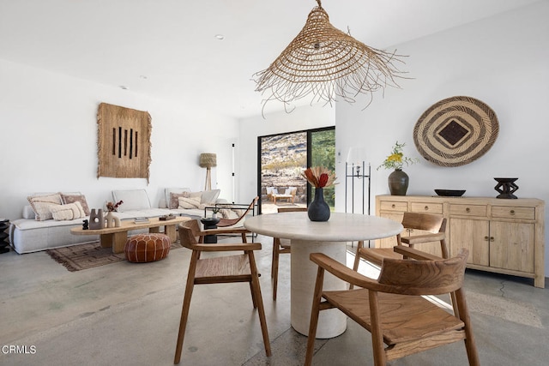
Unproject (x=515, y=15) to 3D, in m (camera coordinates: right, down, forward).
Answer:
(2.57, -1.79, 2.85)

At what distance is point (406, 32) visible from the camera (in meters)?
3.30

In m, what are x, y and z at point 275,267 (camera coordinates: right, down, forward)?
(0.01, 0.70, 2.21)

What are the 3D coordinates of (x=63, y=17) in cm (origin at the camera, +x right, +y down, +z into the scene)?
(-235, -184, 296)

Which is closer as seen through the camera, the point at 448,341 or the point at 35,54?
the point at 448,341

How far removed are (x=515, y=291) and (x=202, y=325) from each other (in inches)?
106

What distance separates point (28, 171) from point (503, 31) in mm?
6680

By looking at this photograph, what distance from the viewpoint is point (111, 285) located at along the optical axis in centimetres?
246

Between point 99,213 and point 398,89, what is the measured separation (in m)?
4.27

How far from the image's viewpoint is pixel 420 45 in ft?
11.2

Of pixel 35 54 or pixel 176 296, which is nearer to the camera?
pixel 176 296

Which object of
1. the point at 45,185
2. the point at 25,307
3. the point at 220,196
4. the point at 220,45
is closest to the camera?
the point at 25,307

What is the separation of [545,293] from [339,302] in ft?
7.93

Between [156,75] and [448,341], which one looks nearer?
[448,341]

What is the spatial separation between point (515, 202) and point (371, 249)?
5.30 ft

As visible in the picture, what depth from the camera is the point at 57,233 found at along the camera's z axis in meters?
3.78

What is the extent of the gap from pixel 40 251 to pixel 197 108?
4267 millimetres

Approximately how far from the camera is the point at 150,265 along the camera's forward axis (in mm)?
3100

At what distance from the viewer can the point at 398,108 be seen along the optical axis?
142 inches

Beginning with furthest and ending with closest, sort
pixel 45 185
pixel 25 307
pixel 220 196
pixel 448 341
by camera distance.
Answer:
pixel 220 196, pixel 45 185, pixel 25 307, pixel 448 341

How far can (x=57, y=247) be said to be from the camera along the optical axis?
379 cm

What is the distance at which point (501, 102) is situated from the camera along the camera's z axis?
9.59 ft

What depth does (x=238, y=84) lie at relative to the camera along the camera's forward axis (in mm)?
5027
